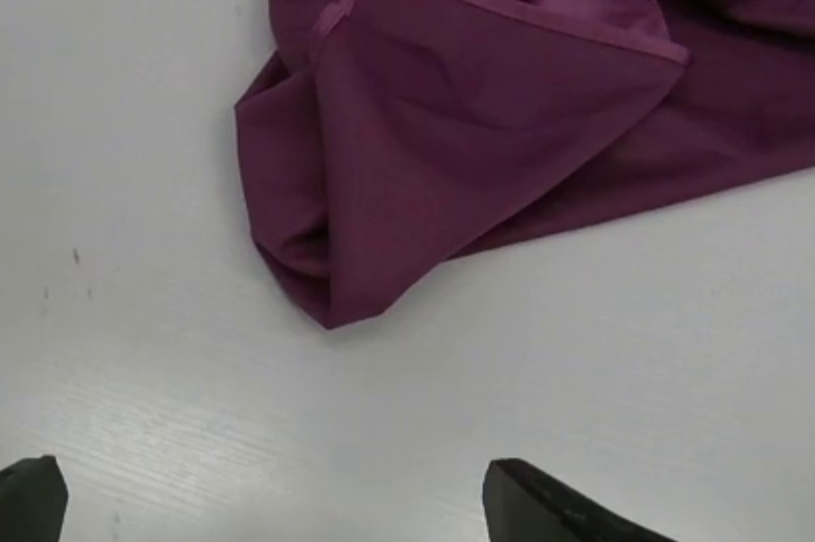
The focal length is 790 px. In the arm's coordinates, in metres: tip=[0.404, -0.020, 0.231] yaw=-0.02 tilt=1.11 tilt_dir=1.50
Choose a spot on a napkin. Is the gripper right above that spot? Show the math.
Napkin: at (557, 79)
Spot straight below the gripper: (247, 525)
Error right in the picture ≈ 0.154 m
Error up in the picture ≈ 0.220 m
Picture right, in the arm's axes = (cos(yaw), sin(yaw)) = (cos(-0.02), sin(-0.02)) = (1.000, -0.020)
Picture up, in the arm's axes = (-sin(yaw), cos(yaw)) = (0.020, 1.000)
Move = error right × picture right + error up × picture up = 0.154 × (1.000, -0.020) + 0.220 × (0.020, 1.000) = (0.158, 0.217) m
Target = tip + move = (0.404, -0.020) + (0.158, 0.217) = (0.562, 0.197) m
Length of the move = √(0.158² + 0.217²) = 0.268 m
Lined up (within 0.02 m)? 0.268 ≥ 0.02, so no
